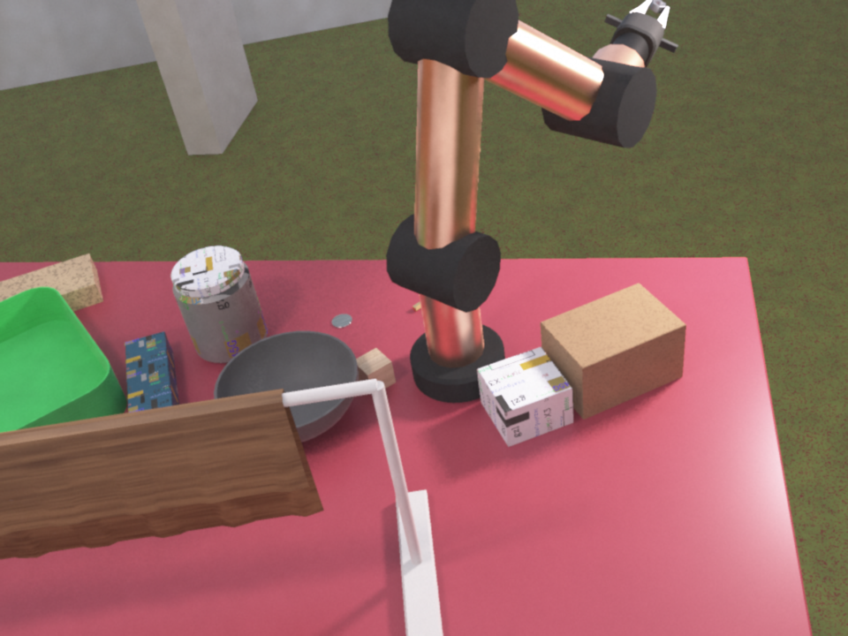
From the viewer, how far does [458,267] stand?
0.844 meters

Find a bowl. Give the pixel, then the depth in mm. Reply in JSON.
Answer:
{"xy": [294, 373], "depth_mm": 1009}

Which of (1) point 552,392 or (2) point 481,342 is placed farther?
(2) point 481,342

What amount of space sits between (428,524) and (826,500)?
46.20 inches

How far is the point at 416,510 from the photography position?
0.839m

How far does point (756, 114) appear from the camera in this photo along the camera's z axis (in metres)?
2.857

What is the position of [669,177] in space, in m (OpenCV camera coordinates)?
(0.726, -0.417, 2.642)

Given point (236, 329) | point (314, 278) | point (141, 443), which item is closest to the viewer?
point (141, 443)

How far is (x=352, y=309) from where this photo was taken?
1107mm

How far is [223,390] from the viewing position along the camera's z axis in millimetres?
957

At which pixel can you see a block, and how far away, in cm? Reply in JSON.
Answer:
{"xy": [375, 367], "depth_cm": 97.1}

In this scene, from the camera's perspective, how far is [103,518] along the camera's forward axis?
742 mm

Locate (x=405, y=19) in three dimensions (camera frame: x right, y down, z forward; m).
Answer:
(-0.016, -0.257, 0.771)

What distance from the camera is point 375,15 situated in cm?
391.5

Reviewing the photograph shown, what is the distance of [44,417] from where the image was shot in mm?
945

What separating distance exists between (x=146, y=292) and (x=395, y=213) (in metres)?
1.546

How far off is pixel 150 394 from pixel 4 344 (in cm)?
28.9

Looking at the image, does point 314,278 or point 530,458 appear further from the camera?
point 314,278

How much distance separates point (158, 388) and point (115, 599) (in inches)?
9.68
